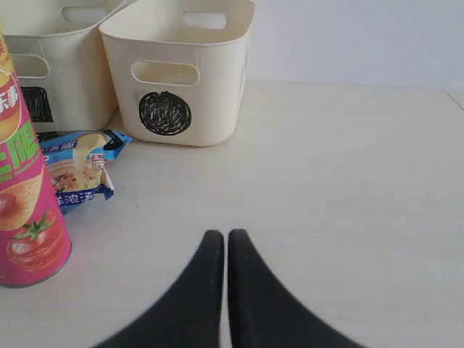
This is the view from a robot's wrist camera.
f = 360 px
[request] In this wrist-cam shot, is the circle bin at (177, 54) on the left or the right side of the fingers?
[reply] left
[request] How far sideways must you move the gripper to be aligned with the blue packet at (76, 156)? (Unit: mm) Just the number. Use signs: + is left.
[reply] 149
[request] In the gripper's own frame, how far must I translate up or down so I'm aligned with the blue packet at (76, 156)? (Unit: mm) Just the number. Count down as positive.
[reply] 49
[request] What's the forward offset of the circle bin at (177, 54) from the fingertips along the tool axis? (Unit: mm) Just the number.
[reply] 304
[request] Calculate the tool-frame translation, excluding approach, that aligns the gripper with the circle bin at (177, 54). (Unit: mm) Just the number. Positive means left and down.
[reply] 54, -43
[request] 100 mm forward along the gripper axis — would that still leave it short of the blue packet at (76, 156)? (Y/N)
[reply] Y
